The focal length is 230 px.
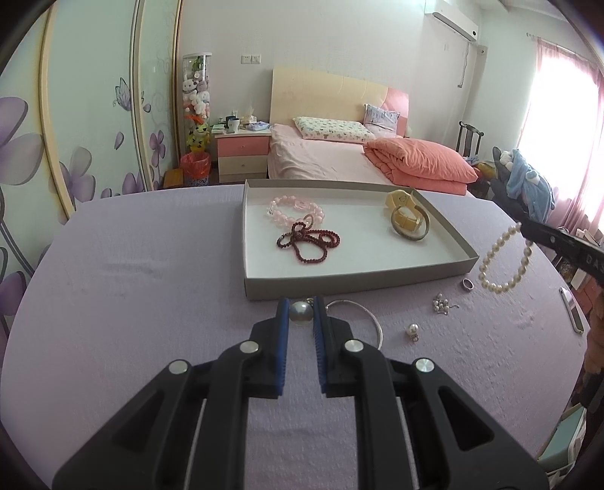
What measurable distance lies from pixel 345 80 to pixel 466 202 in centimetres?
194.0

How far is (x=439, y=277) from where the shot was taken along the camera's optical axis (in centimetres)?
27.3

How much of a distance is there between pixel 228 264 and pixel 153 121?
158.9cm

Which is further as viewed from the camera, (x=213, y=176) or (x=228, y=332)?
(x=213, y=176)

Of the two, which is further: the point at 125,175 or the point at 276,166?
the point at 276,166

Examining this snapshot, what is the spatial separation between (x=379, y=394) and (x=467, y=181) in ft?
5.650

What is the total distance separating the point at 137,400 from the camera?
46 mm

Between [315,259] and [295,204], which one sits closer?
[315,259]

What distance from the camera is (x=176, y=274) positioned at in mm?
237

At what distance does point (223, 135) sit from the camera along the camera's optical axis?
1.650m

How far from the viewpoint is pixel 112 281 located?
211mm

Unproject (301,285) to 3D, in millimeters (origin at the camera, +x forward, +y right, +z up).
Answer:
(220, 1, -38)

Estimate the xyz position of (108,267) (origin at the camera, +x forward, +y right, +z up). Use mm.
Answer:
(224, -251, -28)

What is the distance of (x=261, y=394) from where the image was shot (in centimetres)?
6.6

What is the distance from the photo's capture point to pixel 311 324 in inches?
8.42

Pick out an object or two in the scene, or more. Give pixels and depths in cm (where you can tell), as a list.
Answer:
- small ring (467, 285)
- pearl earring (412, 330): 20.7 cm
- lilac-clothed worktop (132, 294): 20.5 cm
- grey cardboard tray (355, 281): 23.1 cm
- thin silver bangle (372, 320)
- pink bead bracelet (295, 210)

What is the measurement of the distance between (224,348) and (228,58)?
2.235 meters

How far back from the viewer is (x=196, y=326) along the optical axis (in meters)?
0.194
